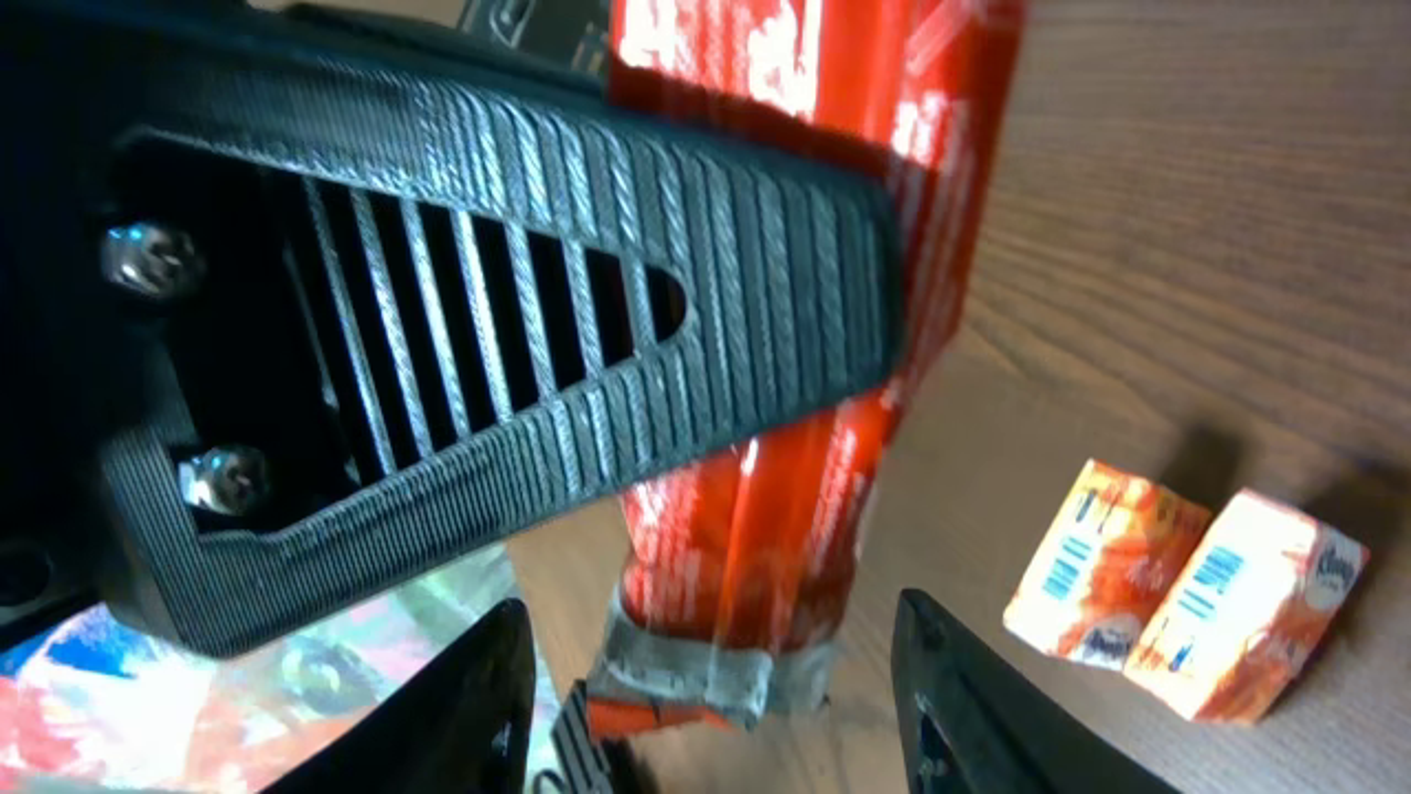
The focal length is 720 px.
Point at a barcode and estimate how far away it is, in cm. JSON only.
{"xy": [1222, 563], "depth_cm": 22.8}
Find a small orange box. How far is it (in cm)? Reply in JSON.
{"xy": [1125, 532], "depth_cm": 25.9}
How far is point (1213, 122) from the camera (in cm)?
32.6
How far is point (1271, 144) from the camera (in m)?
0.30
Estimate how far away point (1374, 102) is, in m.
0.28
